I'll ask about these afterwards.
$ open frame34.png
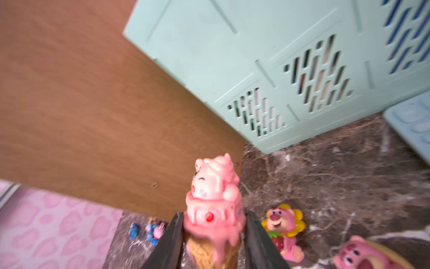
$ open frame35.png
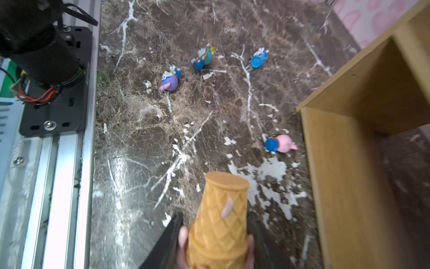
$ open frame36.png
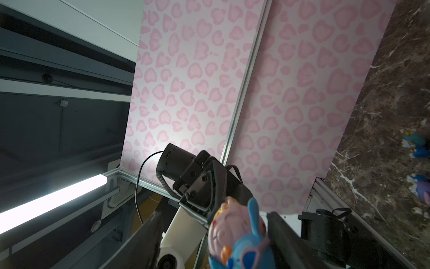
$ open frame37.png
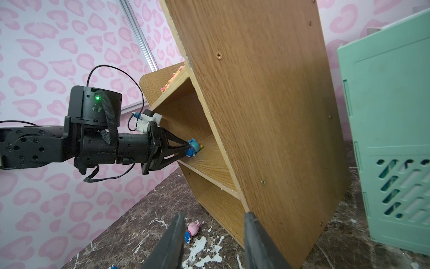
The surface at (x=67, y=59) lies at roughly 24.7 inches from the camera.
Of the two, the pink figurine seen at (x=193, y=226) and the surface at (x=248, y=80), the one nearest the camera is the surface at (x=248, y=80).
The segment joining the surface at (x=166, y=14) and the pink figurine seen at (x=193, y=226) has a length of 16.0 inches.
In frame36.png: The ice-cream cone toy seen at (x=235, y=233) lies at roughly 3.1 inches from the camera.
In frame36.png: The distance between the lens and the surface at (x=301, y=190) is 25.5 inches.
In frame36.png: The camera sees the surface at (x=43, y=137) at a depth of 79.3 inches.
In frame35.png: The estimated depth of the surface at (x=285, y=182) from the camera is 10.0 inches.
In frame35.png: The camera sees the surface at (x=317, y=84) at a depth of 14.3 inches.
